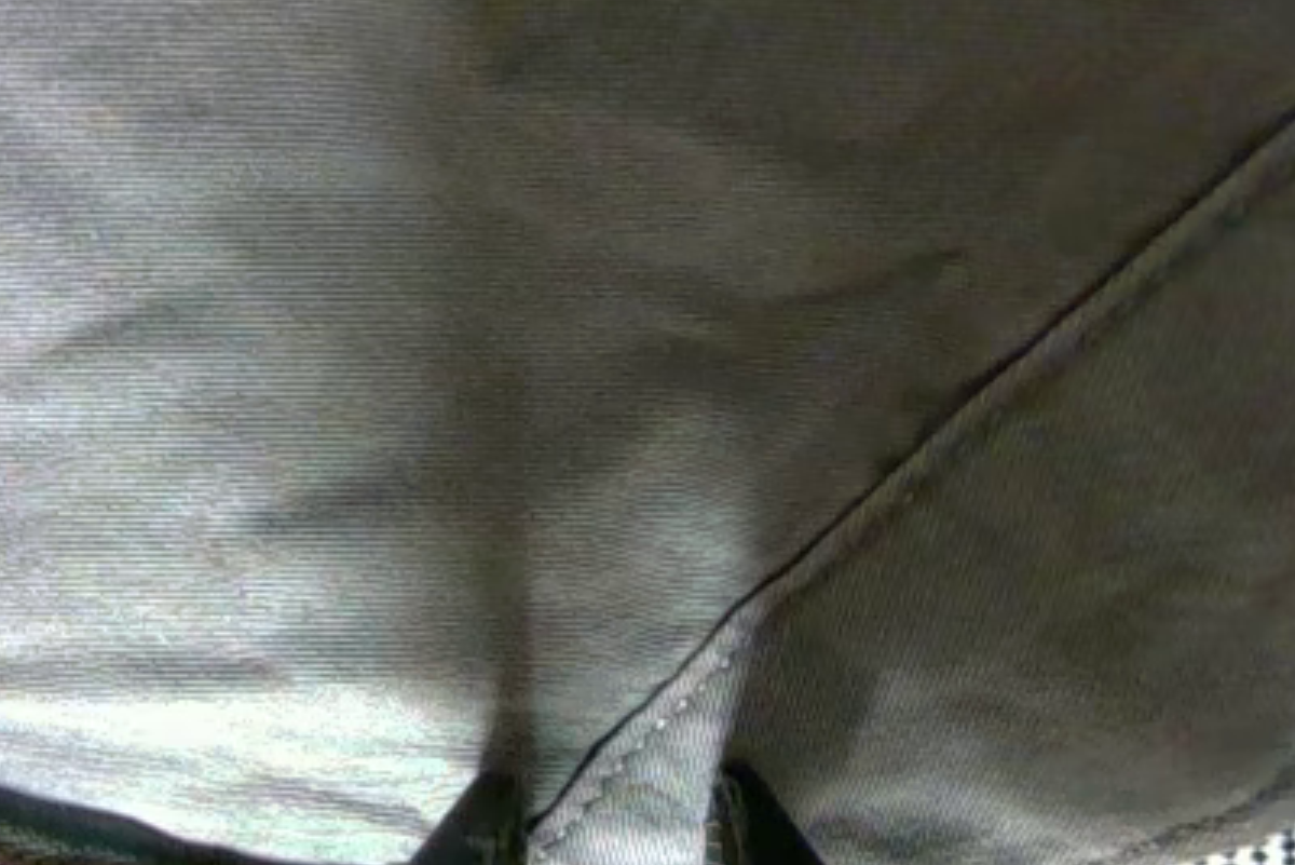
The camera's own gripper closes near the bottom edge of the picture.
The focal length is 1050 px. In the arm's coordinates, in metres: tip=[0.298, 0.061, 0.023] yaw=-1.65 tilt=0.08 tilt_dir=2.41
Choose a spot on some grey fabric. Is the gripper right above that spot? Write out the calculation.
Grey fabric: pixel (309, 296)
Spot straight below the gripper: (625, 733)
Offset right in the image ≈ -0.030 m
Offset up in the image ≈ 0.044 m
Image right, in the arm's axes = (cos(yaw), sin(yaw)) = (cos(-1.65), sin(-1.65)) = (-0.079, -0.997)
Image up, in the arm's axes = (-sin(yaw), cos(yaw)) = (0.997, -0.079)
Move = offset right * image right + offset up * image up = -0.030 * (-0.079, -0.997) + 0.044 * (0.997, -0.079) = (0.046, 0.026) m
Goal = tip + move = (0.298, 0.061) + (0.046, 0.026) = (0.344, 0.087) m
Length of the move = sqrt(0.046^2 + 0.026^2) = 0.053 m
Lined up (within 0.02 m)? 0.053 >= 0.02, so no
